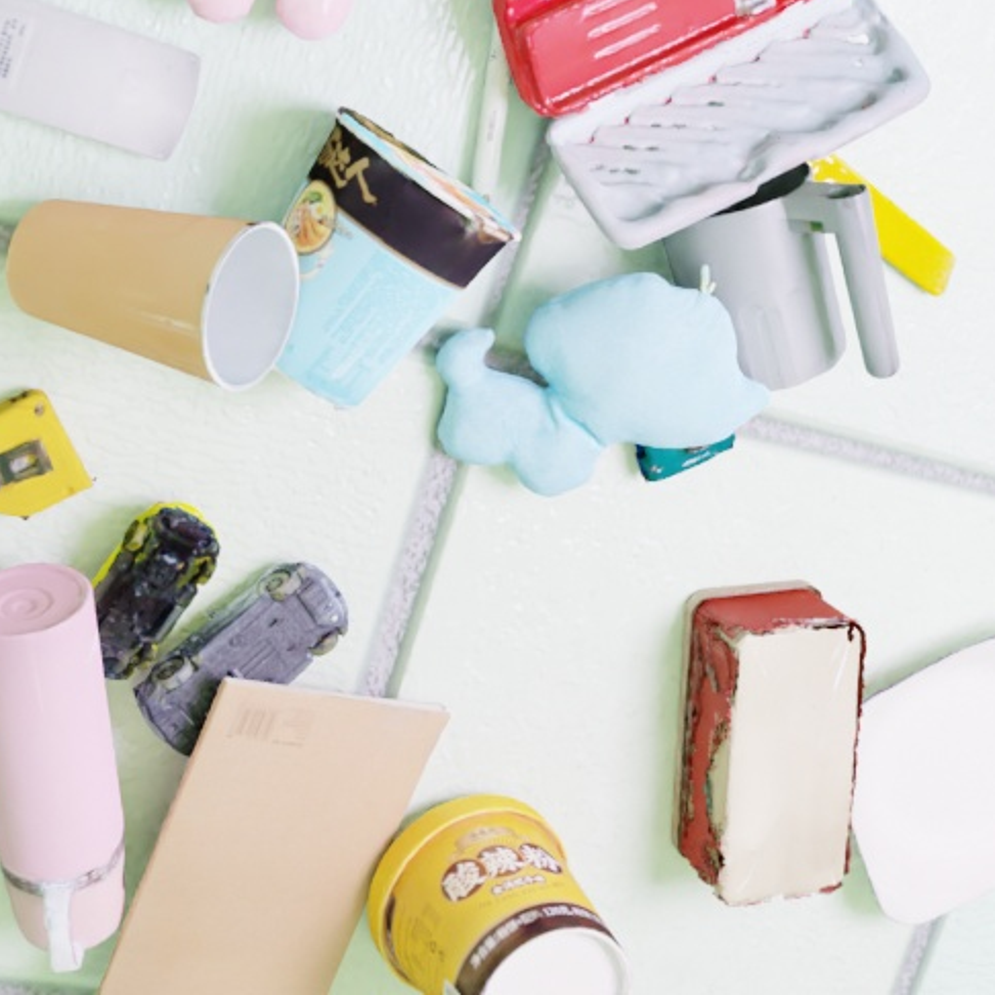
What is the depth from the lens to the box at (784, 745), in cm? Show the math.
Edges: (776, 585), (758, 904)
True span across the line of sight ≈ 18.0 cm
Apparent span = √((776 - 758)² + (904 - 585)²) = 320 px
Focal length ≈ 1880 px
Depth = focal length · true span / apparent span = 1880 · 18.0 / 320 = 105.8 cm
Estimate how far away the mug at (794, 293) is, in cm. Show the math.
Edges: (667, 277), (886, 277)
True span across the line of sight ≈ 11.2 cm
Apparent span = 886 - 667 = 219 px
Depth = focal length · true span / apparent span = 1880 · 11.2 / 219 = 96.1 cm
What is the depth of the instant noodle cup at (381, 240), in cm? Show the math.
Edges: (431, 161), (279, 372)
True span across the line of sight ≈ 12.7 cm
Apparent span = √((431 - 279)² + (372 - 161)²) = 260 px
Depth = focal length · true span / apparent span = 1880 · 12.7 / 260 = 91.8 cm
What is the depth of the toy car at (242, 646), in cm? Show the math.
Edges: (148, 724), (335, 582)
True span across the line of sight ≈ 12.2 cm
Apparent span = √((335 - 148)² + (724 - 582)²) = 235 px
Depth = focal length · true span / apparent span = 1880 · 12.2 / 235 = 97.6 cm
